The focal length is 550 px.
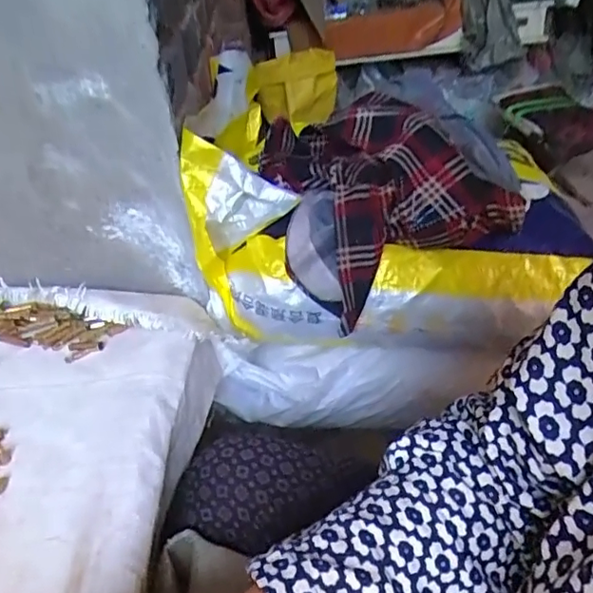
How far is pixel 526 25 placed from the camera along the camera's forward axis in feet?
6.518

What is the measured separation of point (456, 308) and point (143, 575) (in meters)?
0.384

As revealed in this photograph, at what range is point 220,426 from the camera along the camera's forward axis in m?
0.735

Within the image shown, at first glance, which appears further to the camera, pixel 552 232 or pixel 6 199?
pixel 552 232

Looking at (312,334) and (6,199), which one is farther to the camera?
(312,334)

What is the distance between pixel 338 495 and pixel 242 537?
0.081 meters

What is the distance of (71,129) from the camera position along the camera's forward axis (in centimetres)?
48.5

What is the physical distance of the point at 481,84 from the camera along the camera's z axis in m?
2.056

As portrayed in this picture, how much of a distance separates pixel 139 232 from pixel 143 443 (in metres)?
0.227

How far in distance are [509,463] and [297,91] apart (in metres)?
1.903

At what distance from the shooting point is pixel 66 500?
415 millimetres

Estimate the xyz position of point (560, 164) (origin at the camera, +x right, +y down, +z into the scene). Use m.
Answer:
(0.778, -0.389, 1.629)

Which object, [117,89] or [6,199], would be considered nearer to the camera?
[117,89]

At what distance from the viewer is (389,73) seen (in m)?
2.159

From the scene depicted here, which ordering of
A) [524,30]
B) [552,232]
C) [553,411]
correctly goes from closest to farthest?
1. [553,411]
2. [552,232]
3. [524,30]

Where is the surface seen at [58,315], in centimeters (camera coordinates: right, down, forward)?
(-24.8, 1.9, 57.6)

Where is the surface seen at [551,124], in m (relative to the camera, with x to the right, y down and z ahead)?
(0.730, -0.491, 1.579)

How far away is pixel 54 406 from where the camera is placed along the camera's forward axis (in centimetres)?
49.6

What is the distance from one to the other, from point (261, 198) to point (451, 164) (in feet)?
0.625

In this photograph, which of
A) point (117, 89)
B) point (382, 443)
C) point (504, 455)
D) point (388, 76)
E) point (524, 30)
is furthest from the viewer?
point (388, 76)

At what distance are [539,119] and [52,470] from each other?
158.3 centimetres

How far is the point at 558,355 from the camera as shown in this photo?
0.283 metres

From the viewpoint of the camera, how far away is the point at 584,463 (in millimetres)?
271
